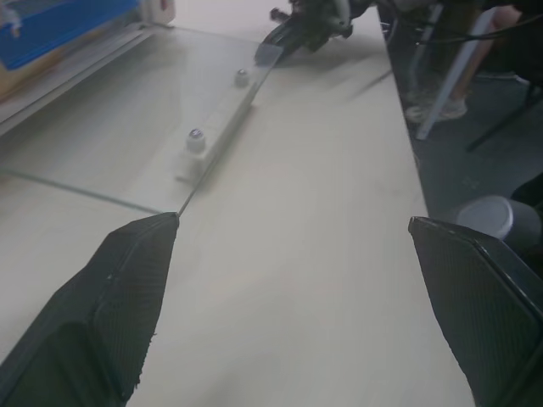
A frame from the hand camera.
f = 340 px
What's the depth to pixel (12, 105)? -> Approximately 0.209 metres.
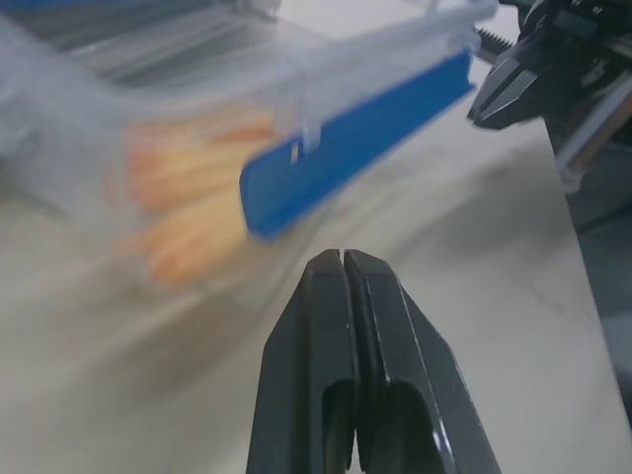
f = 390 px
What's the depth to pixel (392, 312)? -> Approximately 0.068 metres.
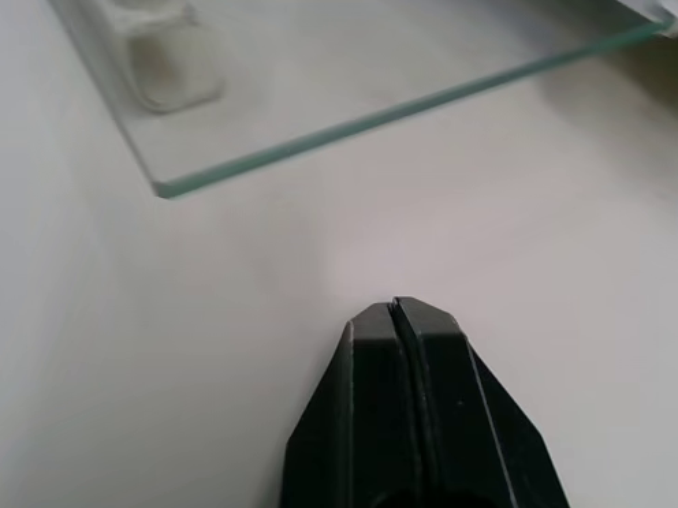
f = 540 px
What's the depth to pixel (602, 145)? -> Approximately 0.137 metres.
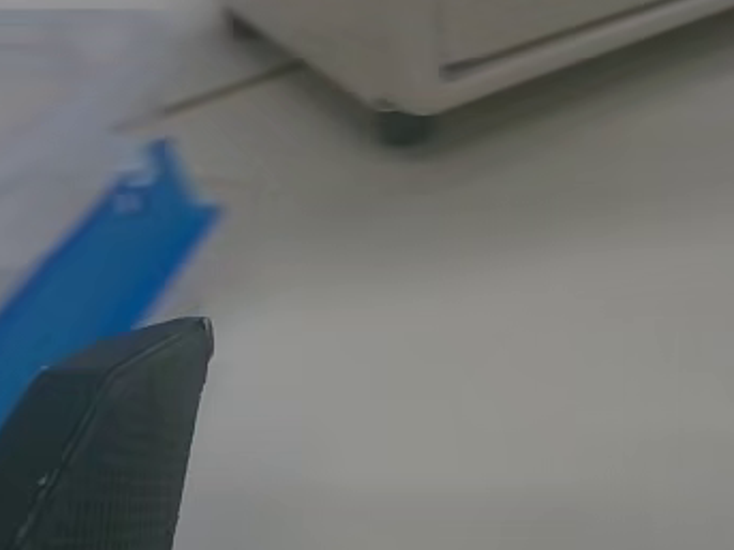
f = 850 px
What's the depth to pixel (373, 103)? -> Approximately 0.221 metres.
